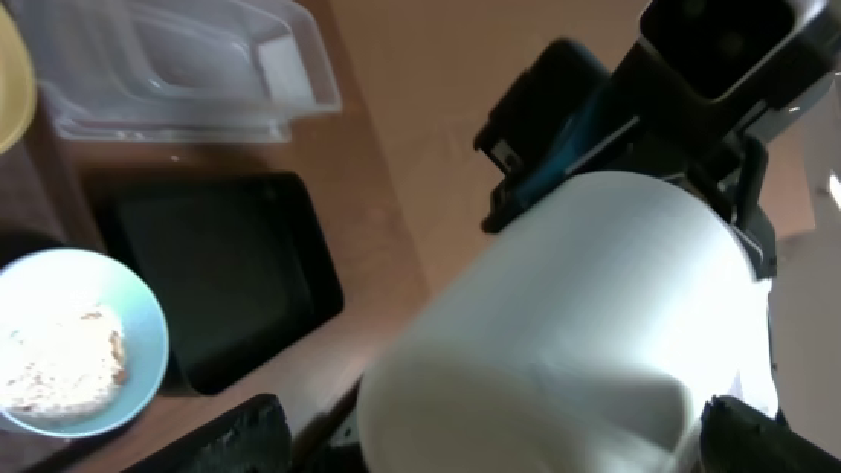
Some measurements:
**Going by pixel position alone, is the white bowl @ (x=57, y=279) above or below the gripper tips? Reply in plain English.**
The white bowl @ (x=57, y=279) appears above the gripper tips in the image.

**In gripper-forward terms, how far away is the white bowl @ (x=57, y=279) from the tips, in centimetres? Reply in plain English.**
Only counting the approach direction, the white bowl @ (x=57, y=279) is forward of the fingertip plane by 22.0 cm.

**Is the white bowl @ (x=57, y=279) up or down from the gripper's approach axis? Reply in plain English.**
In the gripper's frame, pointing straight at the white bowl @ (x=57, y=279) requires the gripper to move down.

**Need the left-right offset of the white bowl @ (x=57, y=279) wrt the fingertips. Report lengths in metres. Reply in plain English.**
The sideways correction needed to align the end effector with the white bowl @ (x=57, y=279) is 0.297 m left.

